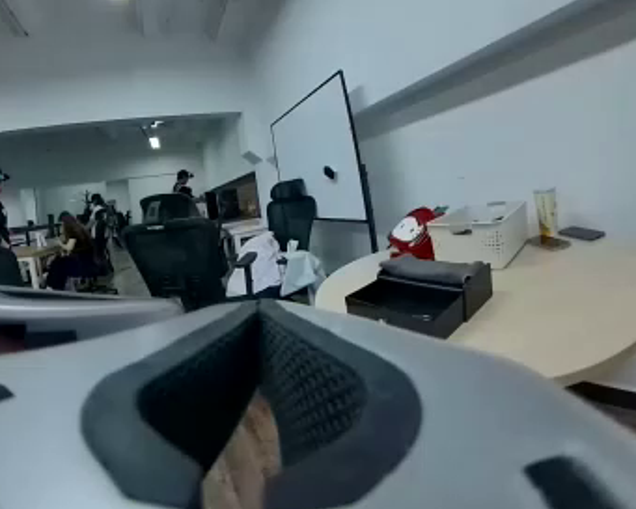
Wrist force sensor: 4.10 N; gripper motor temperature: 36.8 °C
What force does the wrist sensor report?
The wrist force sensor reports 4.10 N.
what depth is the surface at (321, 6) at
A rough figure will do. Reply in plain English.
From where the picture was taken, the surface at (321, 6) is about 1.5 m away.
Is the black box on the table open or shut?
The black box is open.
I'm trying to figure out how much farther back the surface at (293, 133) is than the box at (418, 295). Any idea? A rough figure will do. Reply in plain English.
From the camera, the surface at (293, 133) is more distant than the box at (418, 295) by 1.4 m.
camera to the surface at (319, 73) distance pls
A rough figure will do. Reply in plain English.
Seen from the camera, the surface at (319, 73) lies at a depth of 1.8 m.
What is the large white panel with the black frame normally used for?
Writing and drawing with markers
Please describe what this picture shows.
The picture shows an office-like room with a pale round-edged table holding a black box and a white basket, alongside black office chairs, a whiteboard and people in the background, with part of a grey device in the foreground.
